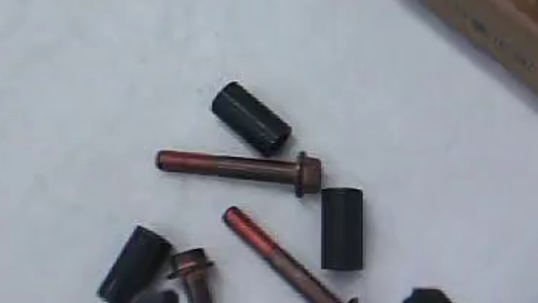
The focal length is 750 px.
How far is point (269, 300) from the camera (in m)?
0.33
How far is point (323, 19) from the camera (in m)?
0.36
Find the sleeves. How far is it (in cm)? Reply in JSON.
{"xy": [342, 226], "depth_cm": 31.3}
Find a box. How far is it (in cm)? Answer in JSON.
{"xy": [480, 31], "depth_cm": 32.7}
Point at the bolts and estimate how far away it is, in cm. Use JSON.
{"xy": [237, 169], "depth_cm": 33.5}
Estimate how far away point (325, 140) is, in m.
0.35
